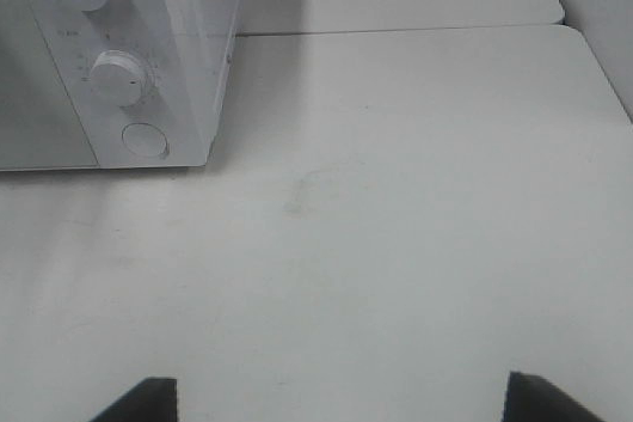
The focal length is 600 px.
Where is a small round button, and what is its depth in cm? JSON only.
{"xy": [143, 140], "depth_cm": 49.3}
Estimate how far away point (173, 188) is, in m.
0.525
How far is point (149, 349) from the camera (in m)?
0.418
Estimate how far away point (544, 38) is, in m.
0.670
